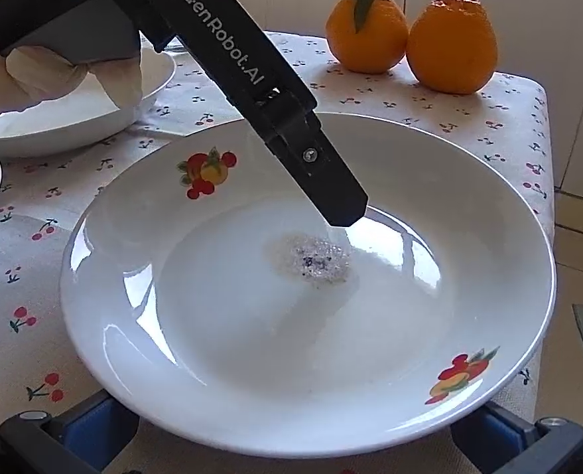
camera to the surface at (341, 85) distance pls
approx. 41.0 centimeters
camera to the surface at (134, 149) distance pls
approx. 31.5 centimeters
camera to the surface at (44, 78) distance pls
approx. 15.1 centimeters
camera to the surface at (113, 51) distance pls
approx. 15.5 centimeters
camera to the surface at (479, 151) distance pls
approx. 31.7 centimeters
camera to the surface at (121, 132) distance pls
approx. 33.5 centimeters
